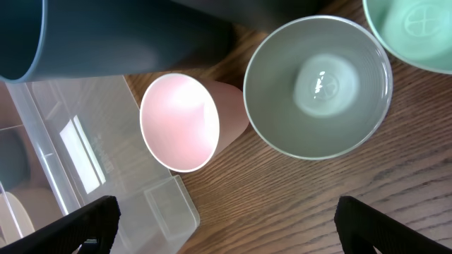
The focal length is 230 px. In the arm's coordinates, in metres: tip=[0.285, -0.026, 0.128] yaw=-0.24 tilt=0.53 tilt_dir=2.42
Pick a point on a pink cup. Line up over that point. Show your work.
Pink cup: pixel (193, 117)
Where the gripper would land: (292, 138)
Gap right in the image ≈ -0.089 m
Gap up in the image ≈ 0.017 m
Image right, in the arm's axes = (cos(yaw), sin(yaw)) = (cos(-0.24), sin(-0.24)) = (0.971, -0.238)
Image up, in the arm's axes = (-sin(yaw), cos(yaw)) = (0.238, 0.971)
Move = gap right * image right + gap up * image up = -0.089 * (0.971, -0.238) + 0.017 * (0.238, 0.971) = (-0.082, 0.038) m
Target = tip + move = (0.285, -0.026) + (-0.082, 0.038) = (0.203, 0.012) m
Distance to move = sqrt((-0.082)^2 + 0.038^2) = 0.090 m
Lined up already (within 0.02 m)? 0.090 >= 0.02, so no
